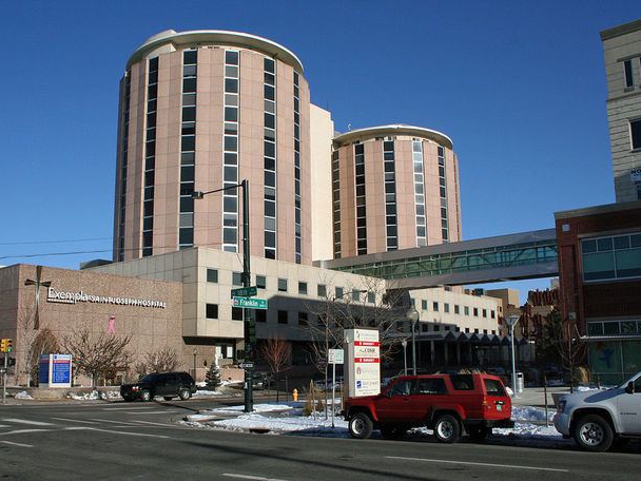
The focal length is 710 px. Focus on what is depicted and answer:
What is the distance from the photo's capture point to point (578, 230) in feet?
135

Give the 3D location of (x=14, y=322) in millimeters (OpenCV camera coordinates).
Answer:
(-23135, 6171, 52609)

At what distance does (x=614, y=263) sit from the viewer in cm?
3997

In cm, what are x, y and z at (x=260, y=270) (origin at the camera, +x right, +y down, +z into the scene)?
(-597, 300, 7069)

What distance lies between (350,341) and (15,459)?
1225cm

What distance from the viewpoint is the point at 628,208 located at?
39.5 meters

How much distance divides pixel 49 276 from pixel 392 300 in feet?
120

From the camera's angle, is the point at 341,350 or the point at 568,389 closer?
the point at 341,350

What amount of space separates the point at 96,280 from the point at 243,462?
4663 centimetres

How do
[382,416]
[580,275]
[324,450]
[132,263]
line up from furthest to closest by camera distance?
[132,263] → [580,275] → [382,416] → [324,450]

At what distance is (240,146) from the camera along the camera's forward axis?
77.8 meters

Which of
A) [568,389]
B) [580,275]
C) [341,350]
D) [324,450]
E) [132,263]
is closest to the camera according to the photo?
[324,450]

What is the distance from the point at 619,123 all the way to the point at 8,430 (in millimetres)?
45891

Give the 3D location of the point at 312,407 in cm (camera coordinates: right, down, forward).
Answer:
(-32, 658, 2789)

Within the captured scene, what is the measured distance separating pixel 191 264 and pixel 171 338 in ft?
22.8

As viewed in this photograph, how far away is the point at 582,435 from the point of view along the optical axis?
641 inches

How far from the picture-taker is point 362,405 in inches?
797

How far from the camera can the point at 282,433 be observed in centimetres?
2228

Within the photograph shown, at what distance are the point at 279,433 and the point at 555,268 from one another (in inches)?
1935

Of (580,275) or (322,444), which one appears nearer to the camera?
(322,444)

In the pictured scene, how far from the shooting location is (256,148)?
7859 cm

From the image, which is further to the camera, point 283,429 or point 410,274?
point 410,274

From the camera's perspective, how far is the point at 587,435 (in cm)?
1627
